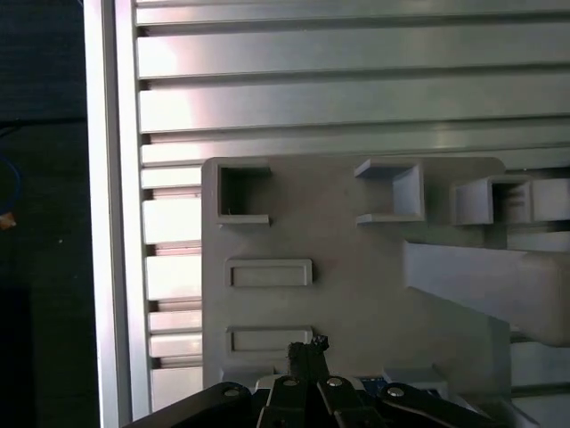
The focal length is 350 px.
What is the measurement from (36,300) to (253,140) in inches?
43.79

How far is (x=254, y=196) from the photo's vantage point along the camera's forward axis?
246mm

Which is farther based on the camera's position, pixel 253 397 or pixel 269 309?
pixel 269 309

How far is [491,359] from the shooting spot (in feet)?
0.815

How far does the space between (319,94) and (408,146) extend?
7.5cm

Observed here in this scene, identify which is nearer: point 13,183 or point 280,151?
point 280,151

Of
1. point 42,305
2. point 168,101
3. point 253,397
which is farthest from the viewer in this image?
point 42,305

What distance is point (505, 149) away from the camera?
10.27 inches

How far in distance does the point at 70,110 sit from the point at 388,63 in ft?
3.684

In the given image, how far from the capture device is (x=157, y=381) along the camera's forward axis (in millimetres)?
246

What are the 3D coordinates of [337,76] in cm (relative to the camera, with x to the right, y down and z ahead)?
(4.0, -10.5, 25.8)

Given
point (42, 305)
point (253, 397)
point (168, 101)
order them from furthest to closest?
1. point (42, 305)
2. point (168, 101)
3. point (253, 397)

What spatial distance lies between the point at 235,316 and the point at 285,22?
215mm

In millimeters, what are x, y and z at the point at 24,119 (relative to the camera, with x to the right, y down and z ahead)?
(-773, -295, 1040)

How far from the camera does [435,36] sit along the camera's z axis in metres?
0.260

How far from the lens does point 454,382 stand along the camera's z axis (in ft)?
0.809

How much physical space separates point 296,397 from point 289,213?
15.4 centimetres

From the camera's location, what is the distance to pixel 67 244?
1.055 m

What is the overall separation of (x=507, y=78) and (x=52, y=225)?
1183 millimetres

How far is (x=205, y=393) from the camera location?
0.104 meters

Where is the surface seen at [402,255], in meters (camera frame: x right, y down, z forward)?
(0.083, 0.026, 0.247)

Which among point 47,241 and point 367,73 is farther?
point 47,241

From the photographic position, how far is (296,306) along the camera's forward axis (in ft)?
0.800
